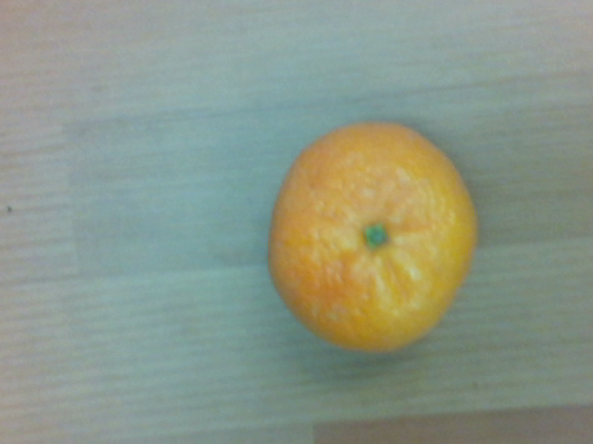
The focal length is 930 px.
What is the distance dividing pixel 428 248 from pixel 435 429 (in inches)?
2.53

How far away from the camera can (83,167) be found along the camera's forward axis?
26.6 centimetres

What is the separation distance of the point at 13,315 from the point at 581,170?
16.4cm

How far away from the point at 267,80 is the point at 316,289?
0.229 feet

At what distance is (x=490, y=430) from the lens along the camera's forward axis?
0.258 metres

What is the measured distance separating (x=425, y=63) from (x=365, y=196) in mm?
57

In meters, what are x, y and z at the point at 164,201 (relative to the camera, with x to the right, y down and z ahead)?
(-0.037, -0.006, 0.264)

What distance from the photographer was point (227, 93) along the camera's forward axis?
0.867 feet

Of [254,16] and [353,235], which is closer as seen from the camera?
[353,235]

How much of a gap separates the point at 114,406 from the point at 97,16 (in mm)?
110

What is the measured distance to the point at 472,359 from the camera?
0.849 feet

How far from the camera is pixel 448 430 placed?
0.259m

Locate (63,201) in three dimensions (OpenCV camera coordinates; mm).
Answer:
(-65, -6, 266)

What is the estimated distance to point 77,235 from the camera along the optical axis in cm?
26.6

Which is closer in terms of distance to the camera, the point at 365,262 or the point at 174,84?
the point at 365,262

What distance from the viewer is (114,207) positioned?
0.265 m

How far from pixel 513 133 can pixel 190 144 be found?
0.297ft

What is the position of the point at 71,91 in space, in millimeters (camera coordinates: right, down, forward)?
(-63, -37, 267)

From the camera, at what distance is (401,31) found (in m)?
0.262

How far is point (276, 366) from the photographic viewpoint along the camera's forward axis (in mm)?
262

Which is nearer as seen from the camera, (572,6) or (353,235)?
(353,235)
